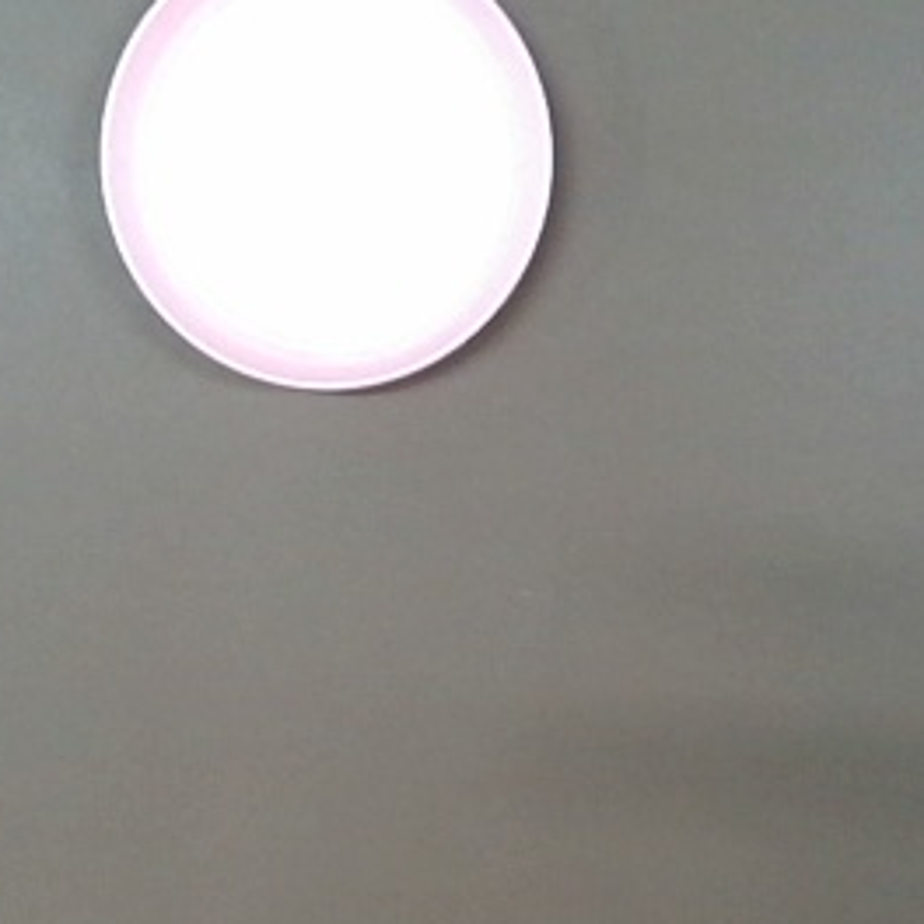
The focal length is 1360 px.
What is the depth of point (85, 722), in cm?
66.6
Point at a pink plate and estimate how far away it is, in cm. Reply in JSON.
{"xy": [330, 120], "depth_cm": 60.7}
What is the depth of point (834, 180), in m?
0.615
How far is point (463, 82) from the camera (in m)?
0.600
